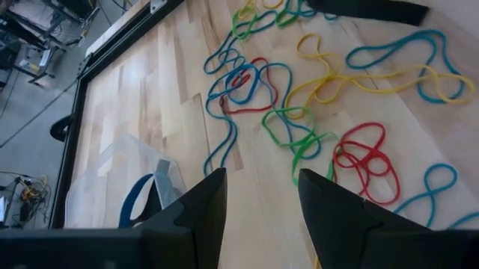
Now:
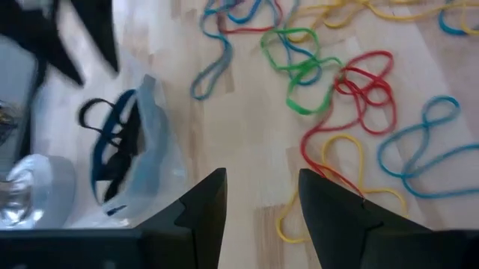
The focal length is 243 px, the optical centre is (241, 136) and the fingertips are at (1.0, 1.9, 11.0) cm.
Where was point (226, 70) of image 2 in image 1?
[233, 148]
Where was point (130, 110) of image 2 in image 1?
[148, 194]
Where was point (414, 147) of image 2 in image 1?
[422, 216]
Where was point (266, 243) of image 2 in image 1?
out of view
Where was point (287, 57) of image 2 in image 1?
[287, 134]
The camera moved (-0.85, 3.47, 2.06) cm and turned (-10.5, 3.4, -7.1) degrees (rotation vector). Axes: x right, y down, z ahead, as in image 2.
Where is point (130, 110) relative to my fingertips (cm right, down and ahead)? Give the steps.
In image 1: (148, 194)
Lens distortion: small
Without the rotation = (148, 194) rotated by (10.5, -3.4, 7.1) degrees = (130, 137)
Parallax in y = 137 − 110 = 27 px
Pixels from centre = 137 − 136 = 1 px
Depth = (focal length × move down − pixels from centre × move ahead) / parallax = (243 × 3.47 − 1 × 2.06) / 27 = (843.21 − 2.06) / 27 = 841.15 / 27 = 31.2 cm
Right of the camera = (x − centre x) × depth / focal length = (130 − 241) × 31.2 / 243 = -14.3 cm
Down from the camera = (y − centre y) × depth / focal length = (110 − 136) × 31.2 / 243 = -3.3 cm
Offset = (right, down, depth) − fingertips = (-14.3, -3.3, 31.2) − (1.0, 1.9, 11.0) = (-15.3, -5.2, 20.2) cm
Would the fingertips close on that exact spot? no
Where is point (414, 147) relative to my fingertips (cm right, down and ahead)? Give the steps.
In image 1: (422, 216)
Lens distortion: small
Without the rotation = (422, 216) rotated by (10.5, -3.4, 7.1) degrees = (385, 186)
Parallax in y = 186 − 147 = 39 px
Pixels from centre = 186 − 136 = 50 px
Depth = (focal length × move down − pixels from centre × move ahead) / parallax = (243 × 3.47 − 50 × 2.06) / 39 = (843.21 − 103) / 39 = 740.21 / 39 = 19.0 cm
Right of the camera ≈ 13.7 cm
Down from the camera ≈ 0.9 cm
Offset = (right, down, depth) − fingertips = (13.7, 0.9, 19.0) − (1.0, 1.9, 11.0) = (12.7, -1.0, 8.0) cm
Would the fingertips close on that exact spot? no
